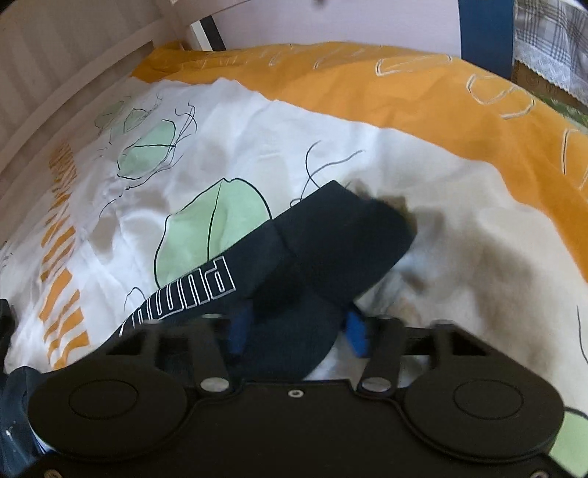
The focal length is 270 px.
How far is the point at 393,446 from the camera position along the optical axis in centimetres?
3.8

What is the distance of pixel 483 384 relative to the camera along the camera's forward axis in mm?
48

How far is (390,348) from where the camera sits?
7.0 centimetres

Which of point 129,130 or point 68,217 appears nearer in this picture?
point 68,217

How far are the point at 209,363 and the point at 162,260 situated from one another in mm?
134

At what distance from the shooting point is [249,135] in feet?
0.746

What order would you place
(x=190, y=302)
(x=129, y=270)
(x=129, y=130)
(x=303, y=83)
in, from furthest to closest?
(x=129, y=130)
(x=303, y=83)
(x=129, y=270)
(x=190, y=302)

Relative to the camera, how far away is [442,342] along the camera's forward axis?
71 mm

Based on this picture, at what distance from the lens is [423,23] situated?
24.5 centimetres

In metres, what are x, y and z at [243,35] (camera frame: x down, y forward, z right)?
(-0.498, 0.511, -0.128)

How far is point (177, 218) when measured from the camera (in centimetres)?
19.7

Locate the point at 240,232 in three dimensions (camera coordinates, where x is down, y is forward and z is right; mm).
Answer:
(-6, 167, -34)

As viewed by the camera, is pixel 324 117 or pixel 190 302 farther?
pixel 324 117

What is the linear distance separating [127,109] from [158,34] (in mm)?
489

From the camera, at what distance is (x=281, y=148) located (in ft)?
0.650

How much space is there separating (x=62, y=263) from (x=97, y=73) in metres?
0.870

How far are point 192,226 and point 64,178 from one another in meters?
0.489
